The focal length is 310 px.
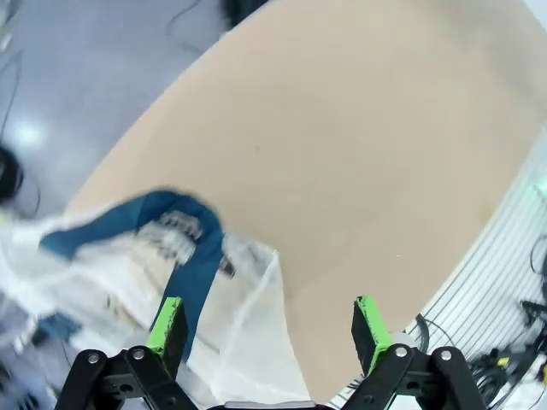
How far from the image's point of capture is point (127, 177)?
48.0 cm

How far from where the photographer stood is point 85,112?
1050mm

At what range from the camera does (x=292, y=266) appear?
0.499 metres

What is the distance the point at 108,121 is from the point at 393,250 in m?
1.130

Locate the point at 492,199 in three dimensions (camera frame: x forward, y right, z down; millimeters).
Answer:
(510, 422, -44)

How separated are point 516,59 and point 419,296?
602 mm

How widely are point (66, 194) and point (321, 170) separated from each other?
1103mm

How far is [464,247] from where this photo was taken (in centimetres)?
51.3

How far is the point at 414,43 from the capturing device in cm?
48.9

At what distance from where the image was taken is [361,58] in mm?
487

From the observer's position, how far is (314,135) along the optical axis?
0.492m

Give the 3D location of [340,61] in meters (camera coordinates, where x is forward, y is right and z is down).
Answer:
(0.486, 0.107, -0.281)

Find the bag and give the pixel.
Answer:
[146,266]

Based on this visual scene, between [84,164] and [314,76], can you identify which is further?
[84,164]

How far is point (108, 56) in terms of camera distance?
1.044m

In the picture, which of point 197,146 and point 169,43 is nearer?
point 197,146

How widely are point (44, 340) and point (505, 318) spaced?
211.1cm
